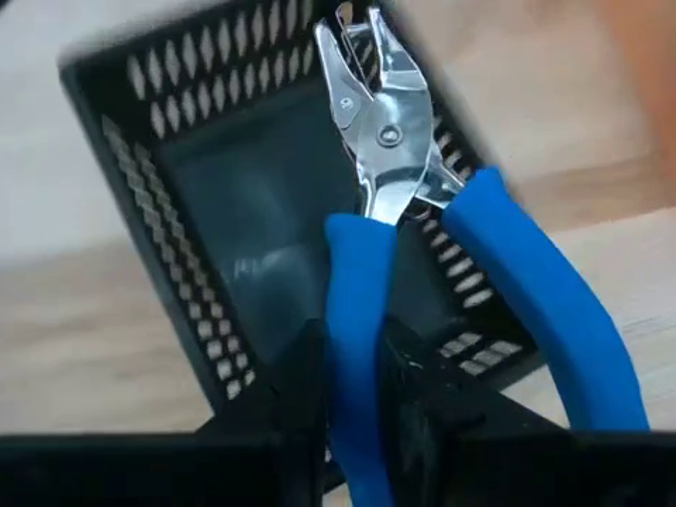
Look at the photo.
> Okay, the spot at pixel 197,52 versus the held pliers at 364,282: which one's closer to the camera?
held pliers at 364,282
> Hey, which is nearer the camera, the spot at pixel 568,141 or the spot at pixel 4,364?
spot at pixel 4,364
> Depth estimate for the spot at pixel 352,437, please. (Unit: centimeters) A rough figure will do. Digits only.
9
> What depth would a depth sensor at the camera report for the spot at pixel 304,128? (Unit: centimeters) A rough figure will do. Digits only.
21
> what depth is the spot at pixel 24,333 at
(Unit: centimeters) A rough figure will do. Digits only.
17
